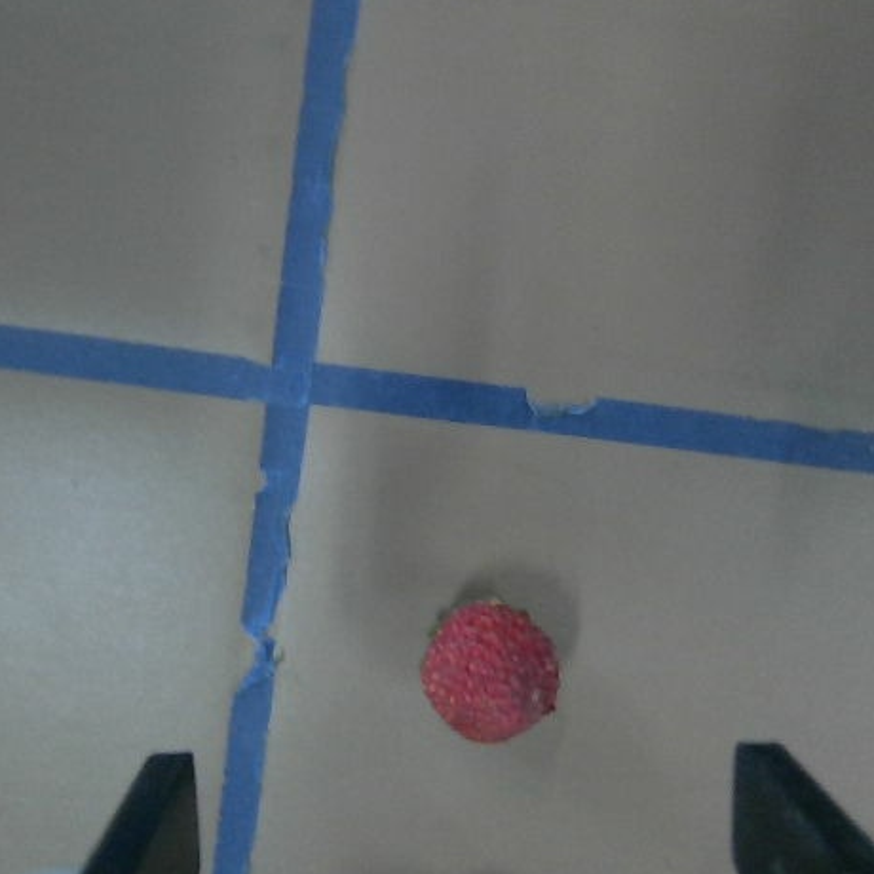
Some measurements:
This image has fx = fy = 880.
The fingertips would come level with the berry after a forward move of 0.026 metres.
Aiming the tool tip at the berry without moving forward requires 0.008 metres right and 0.009 metres up.
